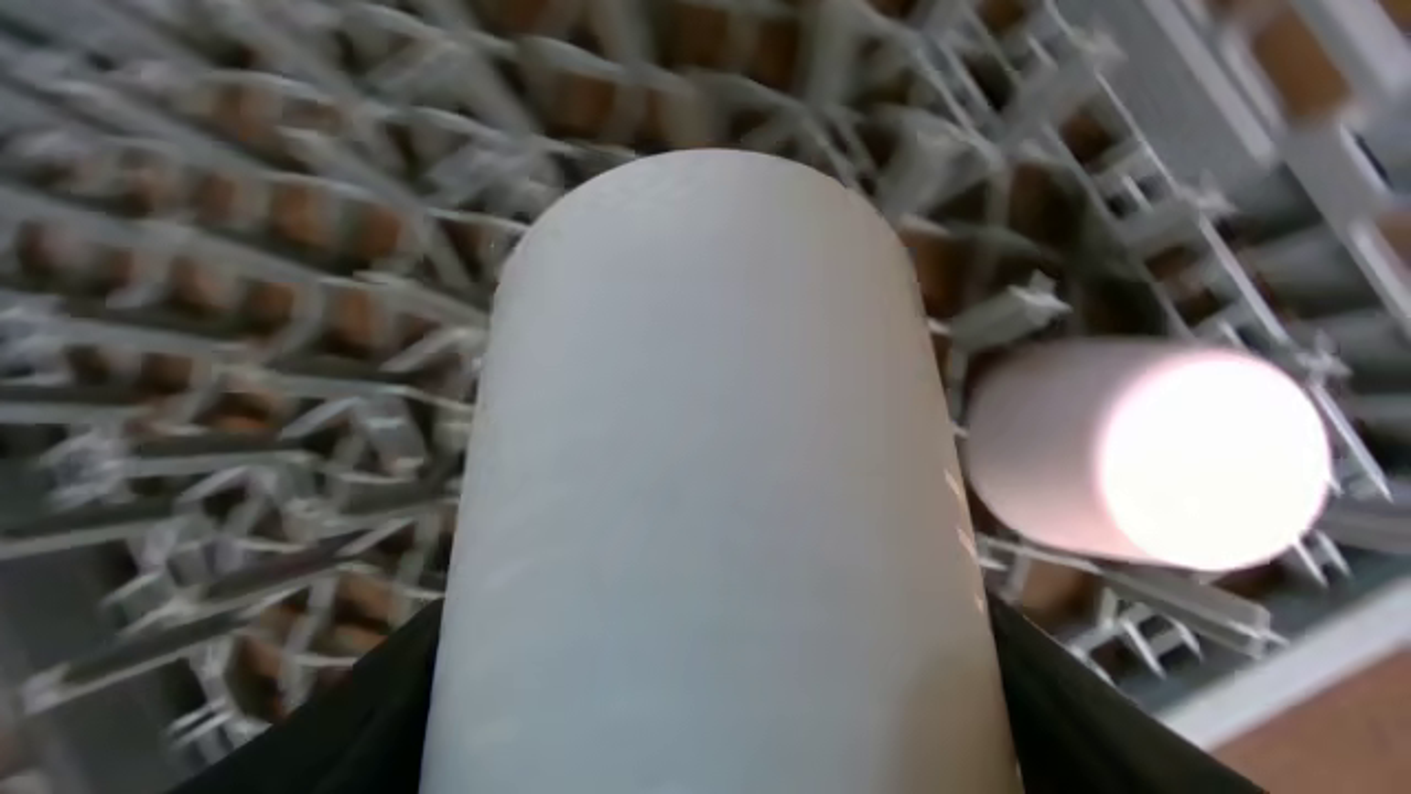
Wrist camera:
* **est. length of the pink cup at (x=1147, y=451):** 10.8 centimeters
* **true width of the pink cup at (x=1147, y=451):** 5.9 centimeters
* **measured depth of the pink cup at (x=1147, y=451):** 17.7 centimeters
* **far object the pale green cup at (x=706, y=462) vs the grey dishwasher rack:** the grey dishwasher rack
